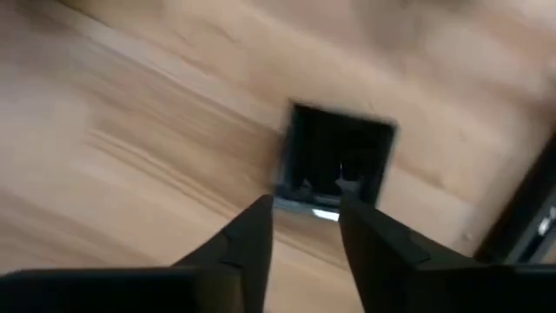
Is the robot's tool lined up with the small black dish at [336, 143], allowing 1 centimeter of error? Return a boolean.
false
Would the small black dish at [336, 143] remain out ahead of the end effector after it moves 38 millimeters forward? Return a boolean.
true
